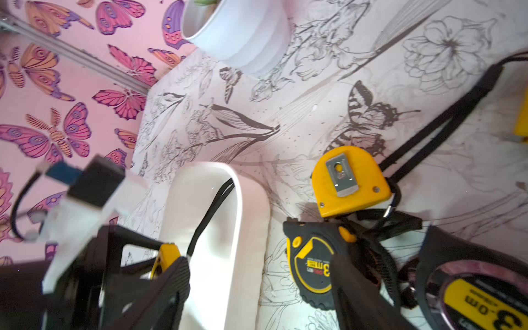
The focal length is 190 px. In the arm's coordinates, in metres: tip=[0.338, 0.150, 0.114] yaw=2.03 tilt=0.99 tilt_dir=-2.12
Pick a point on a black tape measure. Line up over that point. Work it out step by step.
Black tape measure: at (316, 239)
Going straight down, the gripper lands at: (320, 253)
Offset right in the image ≈ -0.003 m
Offset up in the image ≈ 0.010 m
Image right, in the arm's axes = (cos(yaw), sin(yaw)) = (cos(2.03), sin(2.03)) = (-0.443, 0.896)
Image up, in the arm's axes = (-sin(yaw), cos(yaw)) = (-0.896, -0.443)
Move = offset right × image right + offset up × image up = -0.003 × (-0.443, 0.896) + 0.010 × (-0.896, -0.443) = (-0.008, -0.007) m
Target = tip + move = (0.338, 0.150) + (-0.008, -0.007) = (0.330, 0.143) m
Distance to move = √((-0.008)² + (-0.007)²) = 0.011 m
Lined up before moving (within 0.02 m)? 0.011 < 0.02, so yes
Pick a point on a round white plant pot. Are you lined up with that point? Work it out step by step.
Round white plant pot: at (244, 33)
Going straight down, the gripper lands at: (320, 253)
Offset right in the image ≈ -0.052 m
Offset up in the image ≈ 0.223 m
Image right, in the arm's axes = (cos(yaw), sin(yaw)) = (cos(2.03), sin(2.03)) = (-0.443, 0.896)
Image up, in the arm's axes = (-sin(yaw), cos(yaw)) = (-0.896, -0.443)
Move = offset right × image right + offset up × image up = -0.052 × (-0.443, 0.896) + 0.223 × (-0.896, -0.443) = (-0.177, -0.145) m
Target = tip + move = (0.338, 0.150) + (-0.177, -0.145) = (0.161, 0.005) m
Distance to move = √((-0.177)² + (-0.145)²) = 0.229 m
Lined up (within 0.02 m)? 0.229 ≥ 0.02, so no
